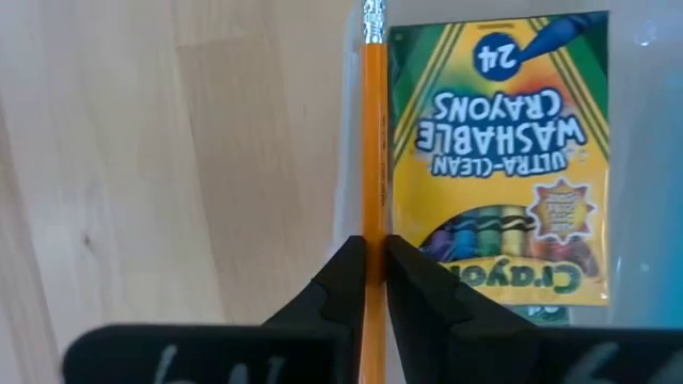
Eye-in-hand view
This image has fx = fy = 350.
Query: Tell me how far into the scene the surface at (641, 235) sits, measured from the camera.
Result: 14.0 cm
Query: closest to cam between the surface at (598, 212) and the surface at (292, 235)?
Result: the surface at (598, 212)
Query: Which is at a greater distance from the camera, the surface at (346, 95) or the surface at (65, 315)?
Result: the surface at (65, 315)
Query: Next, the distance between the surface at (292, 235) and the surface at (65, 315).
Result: 12.8 cm
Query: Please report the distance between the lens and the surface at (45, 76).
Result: 16.1 cm
